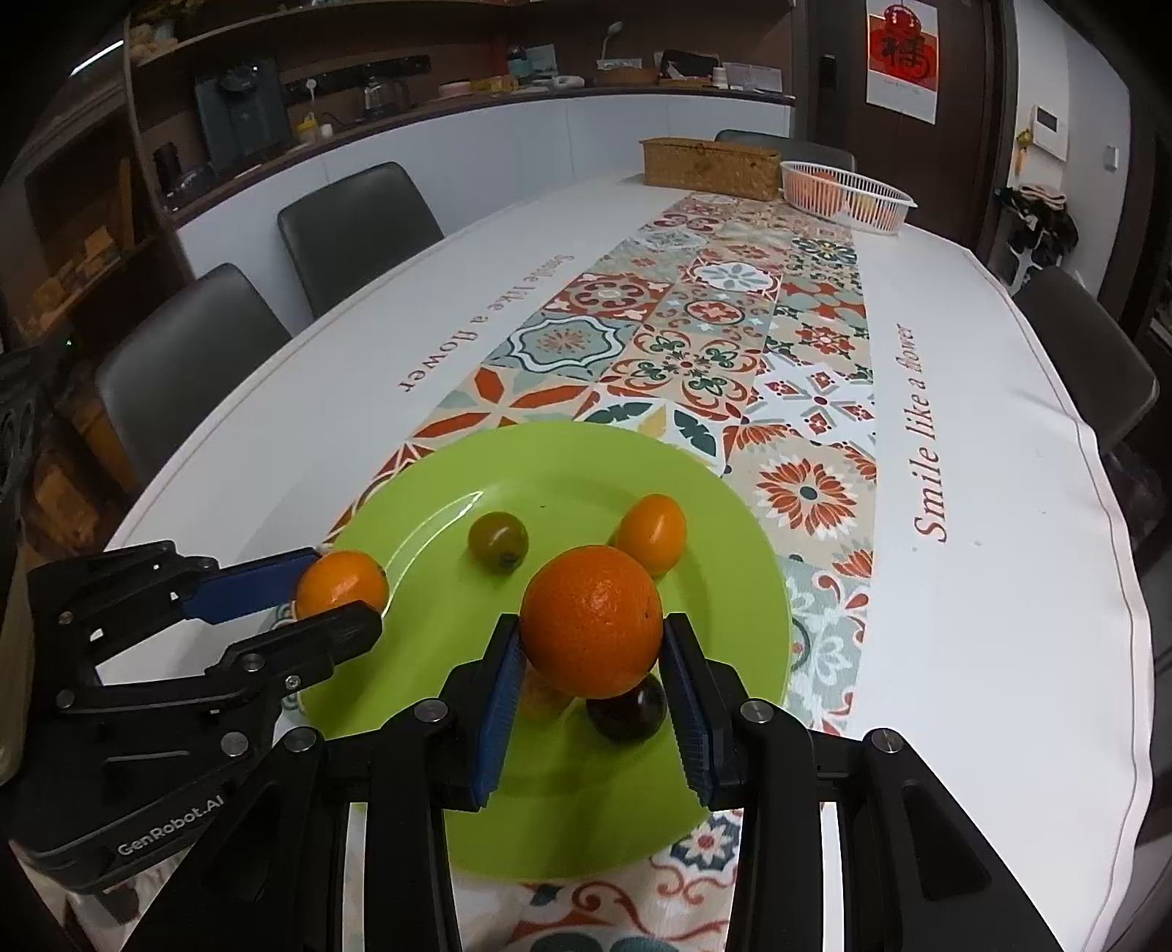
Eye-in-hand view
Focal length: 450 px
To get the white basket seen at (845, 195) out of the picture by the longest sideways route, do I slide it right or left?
left

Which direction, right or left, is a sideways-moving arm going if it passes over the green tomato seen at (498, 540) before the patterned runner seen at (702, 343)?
right

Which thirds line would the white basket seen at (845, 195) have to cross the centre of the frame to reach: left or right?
left

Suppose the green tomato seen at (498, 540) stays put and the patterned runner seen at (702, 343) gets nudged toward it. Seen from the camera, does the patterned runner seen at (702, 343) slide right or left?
left

